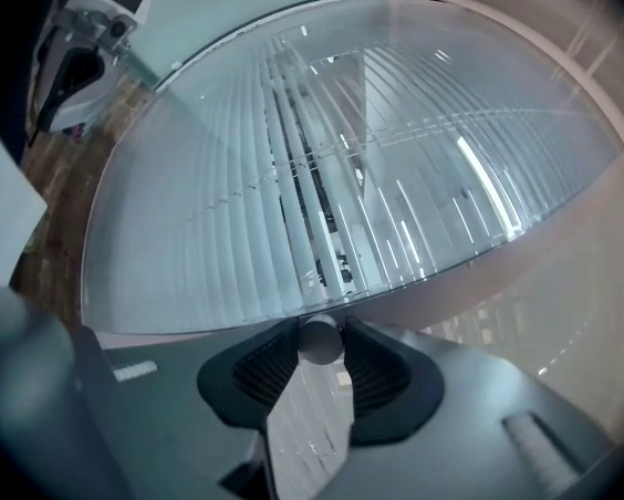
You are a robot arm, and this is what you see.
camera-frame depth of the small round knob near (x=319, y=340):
11 centimetres
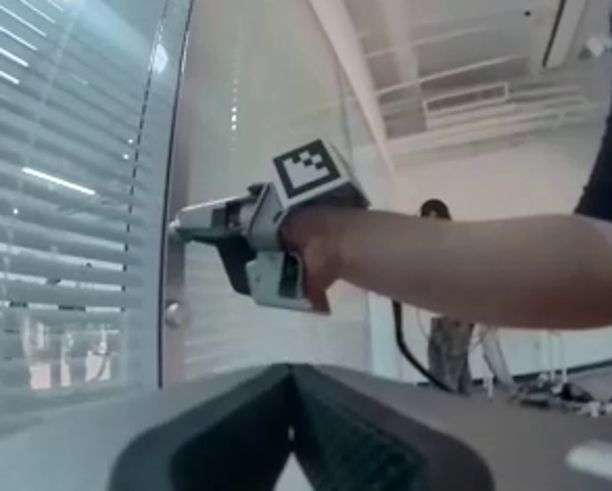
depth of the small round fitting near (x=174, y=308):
33 centimetres
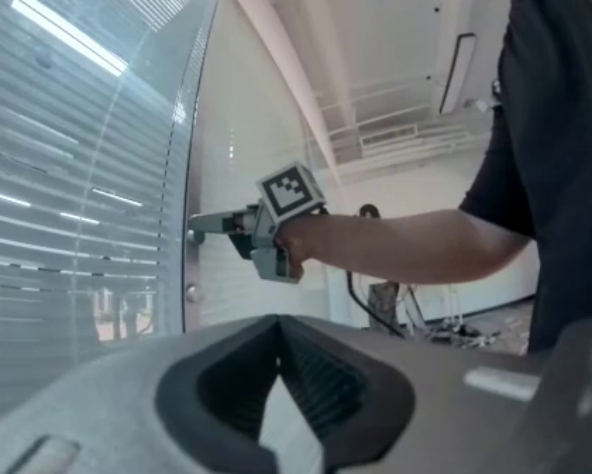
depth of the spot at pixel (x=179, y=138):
33 centimetres
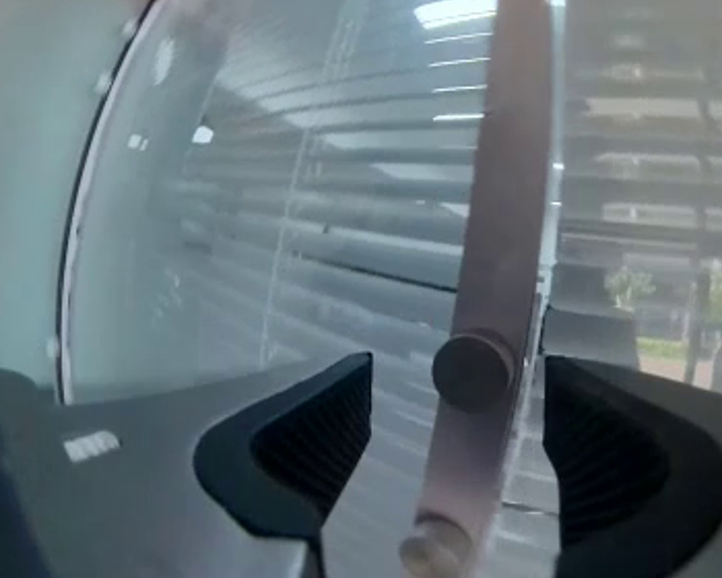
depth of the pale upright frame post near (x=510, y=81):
11 centimetres
